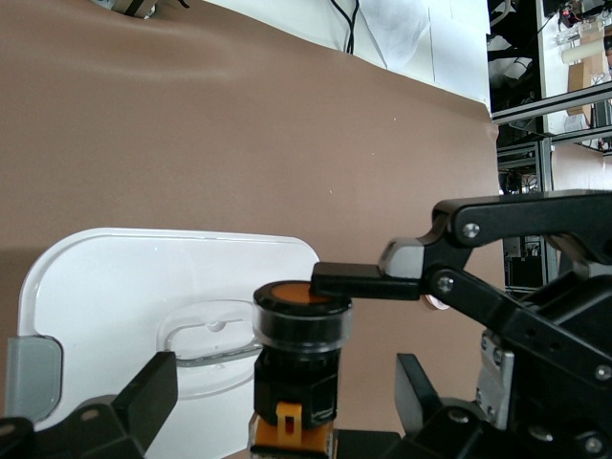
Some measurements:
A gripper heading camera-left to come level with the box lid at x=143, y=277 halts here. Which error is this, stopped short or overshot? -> Stopped short.
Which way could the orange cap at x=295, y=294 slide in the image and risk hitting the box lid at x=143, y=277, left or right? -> Left.
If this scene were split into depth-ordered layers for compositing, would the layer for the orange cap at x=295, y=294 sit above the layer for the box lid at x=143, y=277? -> Yes.
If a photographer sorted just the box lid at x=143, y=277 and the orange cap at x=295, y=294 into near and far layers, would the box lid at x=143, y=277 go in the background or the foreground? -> The background.
